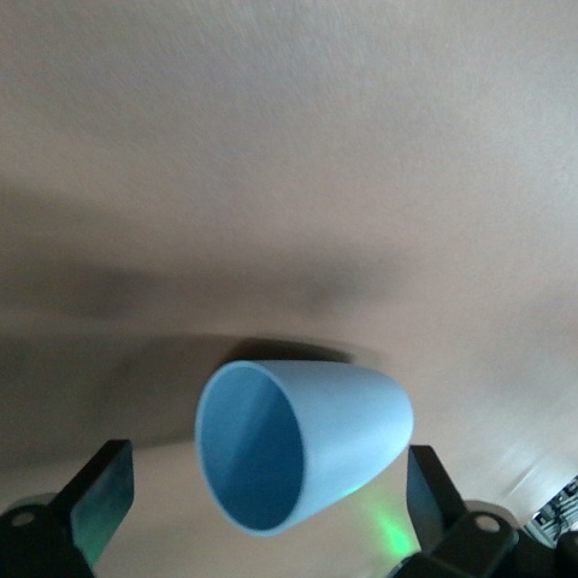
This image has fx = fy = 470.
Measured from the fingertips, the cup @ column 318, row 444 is 3 centimeters away.
